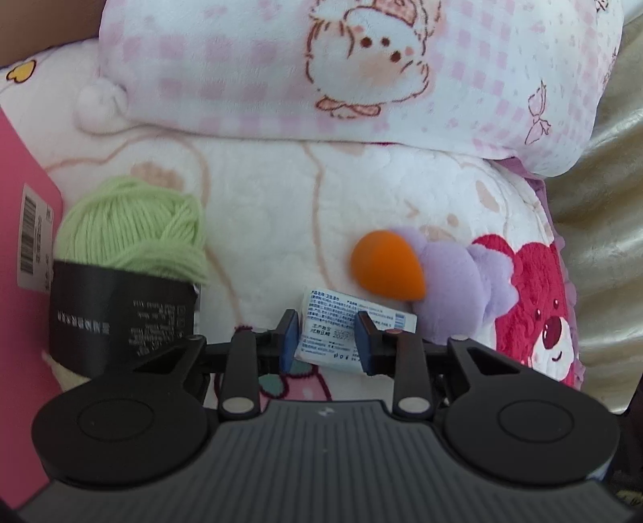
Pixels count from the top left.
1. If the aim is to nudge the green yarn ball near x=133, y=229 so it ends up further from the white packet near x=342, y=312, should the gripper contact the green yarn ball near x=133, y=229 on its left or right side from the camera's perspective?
right
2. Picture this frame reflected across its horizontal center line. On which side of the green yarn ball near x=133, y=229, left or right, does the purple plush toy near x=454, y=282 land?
right
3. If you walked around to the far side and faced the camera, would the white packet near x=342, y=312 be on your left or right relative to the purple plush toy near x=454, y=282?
right
